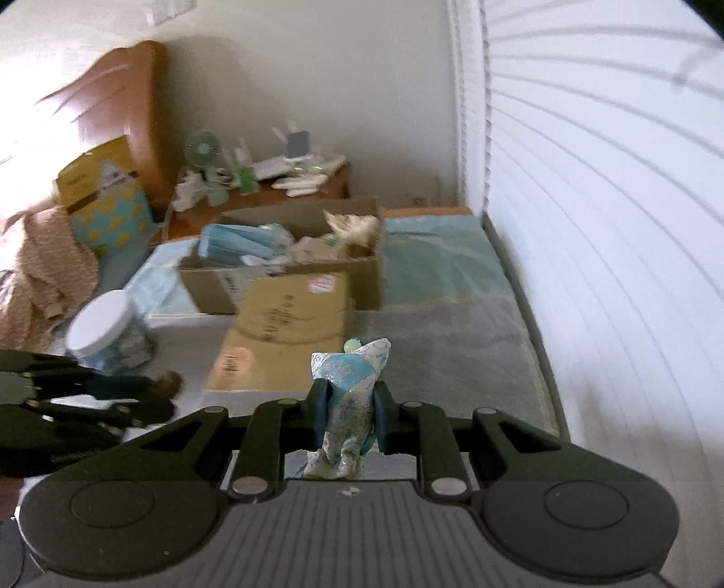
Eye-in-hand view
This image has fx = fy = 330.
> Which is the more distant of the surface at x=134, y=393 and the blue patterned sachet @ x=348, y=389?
the surface at x=134, y=393
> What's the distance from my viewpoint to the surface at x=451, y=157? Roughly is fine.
around 90 centimeters
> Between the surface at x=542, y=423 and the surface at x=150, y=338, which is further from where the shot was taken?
the surface at x=150, y=338
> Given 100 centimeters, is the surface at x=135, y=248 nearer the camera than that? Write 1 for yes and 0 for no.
1
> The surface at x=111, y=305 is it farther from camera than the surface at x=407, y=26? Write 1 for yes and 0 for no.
0
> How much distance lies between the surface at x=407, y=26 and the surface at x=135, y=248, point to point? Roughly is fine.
around 97 centimeters
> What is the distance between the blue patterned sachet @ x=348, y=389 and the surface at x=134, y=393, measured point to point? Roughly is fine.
around 18 centimeters
